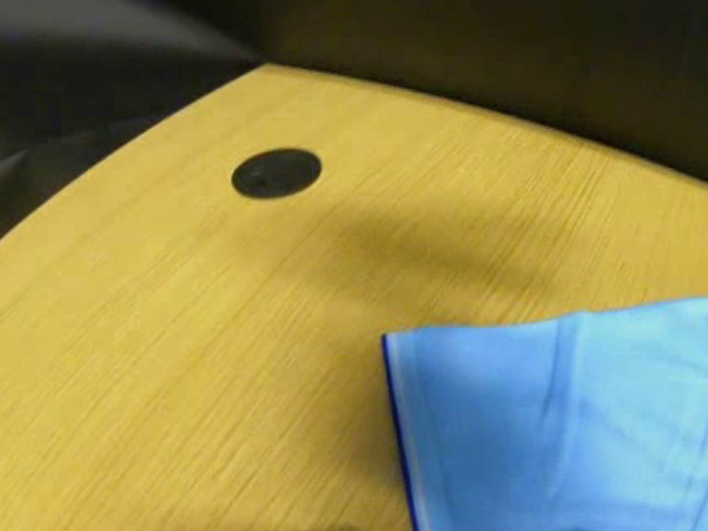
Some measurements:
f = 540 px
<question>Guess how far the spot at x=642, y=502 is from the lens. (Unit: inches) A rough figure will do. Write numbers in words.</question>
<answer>Six inches.</answer>
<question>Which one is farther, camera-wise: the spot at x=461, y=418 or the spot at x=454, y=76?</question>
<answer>The spot at x=454, y=76.</answer>
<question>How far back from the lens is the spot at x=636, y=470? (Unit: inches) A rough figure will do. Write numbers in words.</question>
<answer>Six inches.</answer>
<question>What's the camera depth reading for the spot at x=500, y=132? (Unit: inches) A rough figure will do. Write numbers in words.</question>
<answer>Thirteen inches.</answer>
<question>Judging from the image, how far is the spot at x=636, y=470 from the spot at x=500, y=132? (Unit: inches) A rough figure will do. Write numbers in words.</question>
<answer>Ten inches.</answer>
